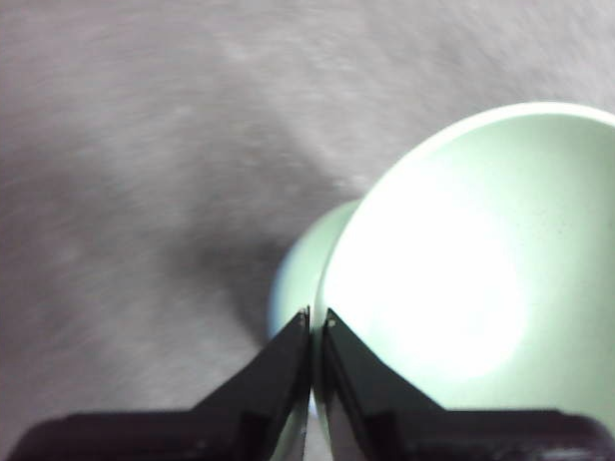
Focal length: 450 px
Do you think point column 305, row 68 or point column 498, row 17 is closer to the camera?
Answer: point column 305, row 68
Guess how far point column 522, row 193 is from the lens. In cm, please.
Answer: 16.4
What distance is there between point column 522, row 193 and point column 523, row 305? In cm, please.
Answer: 4.7
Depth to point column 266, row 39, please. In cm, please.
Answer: 39.6
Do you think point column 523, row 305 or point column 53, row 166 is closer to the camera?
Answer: point column 523, row 305
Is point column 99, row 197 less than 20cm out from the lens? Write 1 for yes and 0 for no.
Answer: 0
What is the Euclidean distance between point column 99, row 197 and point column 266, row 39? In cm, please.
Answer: 20.0
